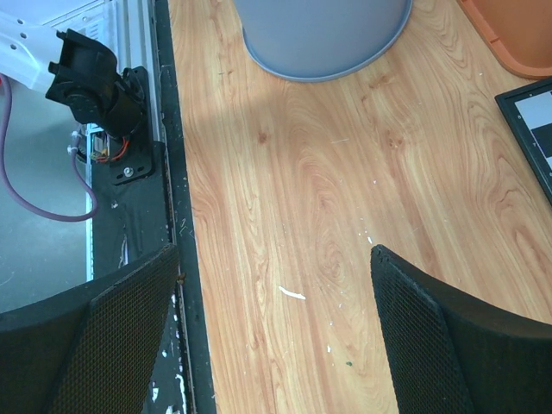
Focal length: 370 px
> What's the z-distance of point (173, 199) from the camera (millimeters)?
519 millimeters
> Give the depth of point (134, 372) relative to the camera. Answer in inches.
4 inches
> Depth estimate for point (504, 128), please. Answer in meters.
0.41 meters
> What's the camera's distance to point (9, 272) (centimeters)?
56 centimeters
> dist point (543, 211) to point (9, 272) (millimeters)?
703 millimeters
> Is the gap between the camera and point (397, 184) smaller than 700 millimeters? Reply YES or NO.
YES
